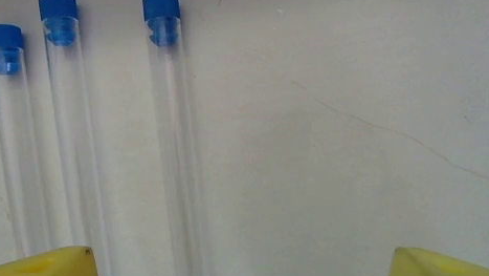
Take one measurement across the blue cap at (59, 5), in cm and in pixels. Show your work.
Real size ≈ 1.5 cm
Endpoints: (39, 6), (75, 5)
Size in pixels = √((75 − 39)² + (6 − 5)²) = 36 px
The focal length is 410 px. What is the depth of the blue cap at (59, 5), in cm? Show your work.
Distance from the camera = focal length × real size / size in pixels = 410 × 1.5 / 36 = 17.1 cm
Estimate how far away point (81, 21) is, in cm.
18.8
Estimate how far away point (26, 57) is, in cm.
19.0
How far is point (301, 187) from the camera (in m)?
0.176
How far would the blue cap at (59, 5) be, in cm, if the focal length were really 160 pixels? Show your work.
Distance from the camera = focal length × real size / size in pixels = 160 × 1.5 / 36 = 6.7 cm
